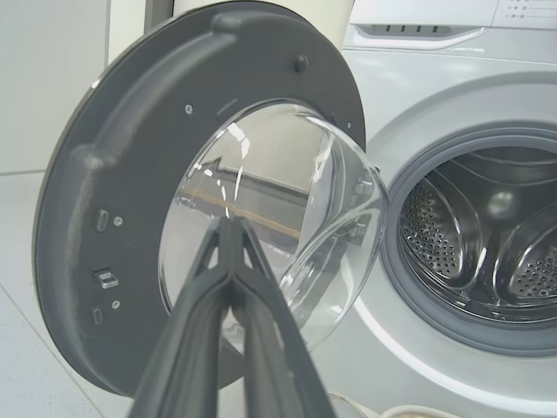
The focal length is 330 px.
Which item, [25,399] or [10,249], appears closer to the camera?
[25,399]

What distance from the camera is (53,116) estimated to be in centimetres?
154.4

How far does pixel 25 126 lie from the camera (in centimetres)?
145.6

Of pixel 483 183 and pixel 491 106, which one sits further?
pixel 483 183

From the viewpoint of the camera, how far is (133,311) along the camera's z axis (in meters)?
0.26

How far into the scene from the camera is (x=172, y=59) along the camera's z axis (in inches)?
9.21

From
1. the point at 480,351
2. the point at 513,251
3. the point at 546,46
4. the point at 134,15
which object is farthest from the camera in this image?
the point at 134,15

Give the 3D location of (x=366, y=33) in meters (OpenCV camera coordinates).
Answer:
(0.134, -0.268, 0.500)

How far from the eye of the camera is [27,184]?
1.64 metres

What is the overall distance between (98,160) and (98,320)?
0.392 ft

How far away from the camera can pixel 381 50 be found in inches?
19.33

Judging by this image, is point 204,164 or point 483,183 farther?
point 483,183

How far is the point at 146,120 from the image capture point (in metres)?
0.22

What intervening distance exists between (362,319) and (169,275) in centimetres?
43.8

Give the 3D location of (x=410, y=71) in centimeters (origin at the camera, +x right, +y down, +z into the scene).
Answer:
(18.7, -19.6, 47.6)

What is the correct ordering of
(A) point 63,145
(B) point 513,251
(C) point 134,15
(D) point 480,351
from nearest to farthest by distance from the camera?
(A) point 63,145 < (D) point 480,351 < (B) point 513,251 < (C) point 134,15

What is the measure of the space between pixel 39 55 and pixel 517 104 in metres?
1.83

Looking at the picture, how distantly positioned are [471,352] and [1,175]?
200.8 centimetres

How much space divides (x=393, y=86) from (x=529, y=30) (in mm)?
165

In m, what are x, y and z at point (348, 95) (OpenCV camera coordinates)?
(0.084, -0.138, 0.402)

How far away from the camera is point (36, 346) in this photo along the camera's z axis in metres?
0.72

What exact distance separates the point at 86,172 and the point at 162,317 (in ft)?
0.49

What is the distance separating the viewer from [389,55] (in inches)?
19.15
